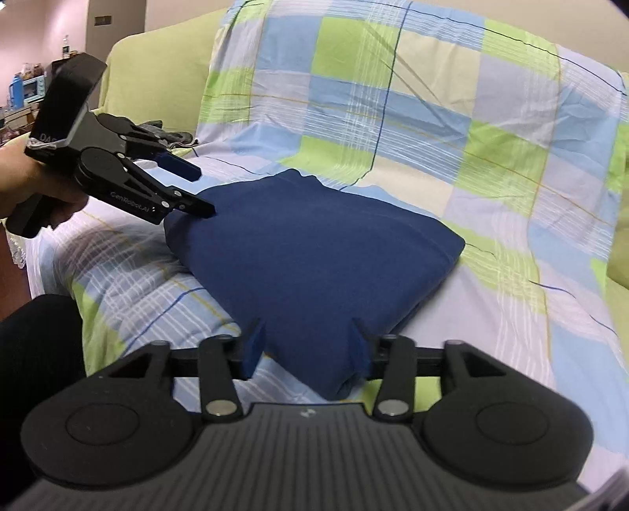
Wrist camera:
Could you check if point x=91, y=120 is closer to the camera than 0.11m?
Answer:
no
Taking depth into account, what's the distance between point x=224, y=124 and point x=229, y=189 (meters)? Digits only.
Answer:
0.457
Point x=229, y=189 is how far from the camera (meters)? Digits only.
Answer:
0.289
